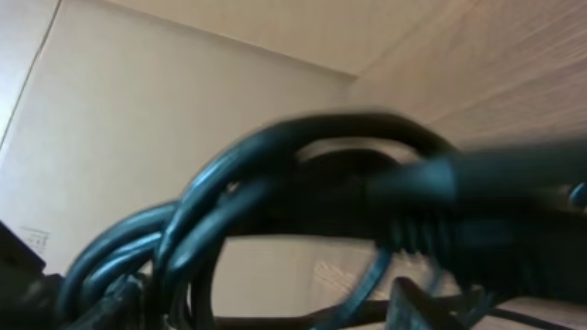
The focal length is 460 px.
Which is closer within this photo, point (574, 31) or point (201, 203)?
point (201, 203)

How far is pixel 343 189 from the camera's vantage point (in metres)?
0.097

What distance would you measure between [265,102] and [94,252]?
903 mm

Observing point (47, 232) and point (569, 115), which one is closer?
point (569, 115)

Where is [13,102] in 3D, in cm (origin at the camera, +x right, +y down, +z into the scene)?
(-57.9, -12.8, 92.0)

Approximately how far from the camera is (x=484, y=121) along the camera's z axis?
1.430ft

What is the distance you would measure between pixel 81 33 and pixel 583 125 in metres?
0.952

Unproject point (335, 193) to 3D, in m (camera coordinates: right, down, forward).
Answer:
(0.009, 0.006, 0.097)

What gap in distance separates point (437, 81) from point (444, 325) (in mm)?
526

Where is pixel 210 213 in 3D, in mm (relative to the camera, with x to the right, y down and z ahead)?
(-18, 10, 97)

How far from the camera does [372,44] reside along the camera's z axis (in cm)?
77.8

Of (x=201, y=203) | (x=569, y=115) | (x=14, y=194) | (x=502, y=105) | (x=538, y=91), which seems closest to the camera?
(x=201, y=203)

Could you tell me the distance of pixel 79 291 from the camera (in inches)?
4.26

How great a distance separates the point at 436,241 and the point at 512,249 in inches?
0.58

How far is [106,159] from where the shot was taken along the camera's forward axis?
936 mm

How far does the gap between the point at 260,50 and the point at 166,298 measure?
944 millimetres

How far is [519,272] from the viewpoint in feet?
0.313

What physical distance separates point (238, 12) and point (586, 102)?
588mm

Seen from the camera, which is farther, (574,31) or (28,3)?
(28,3)

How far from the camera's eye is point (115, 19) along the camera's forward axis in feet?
3.169

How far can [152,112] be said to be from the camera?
3.150 feet

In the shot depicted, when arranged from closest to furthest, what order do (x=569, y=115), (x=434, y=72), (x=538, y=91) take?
(x=569, y=115) → (x=538, y=91) → (x=434, y=72)

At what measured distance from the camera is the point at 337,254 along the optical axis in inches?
32.63
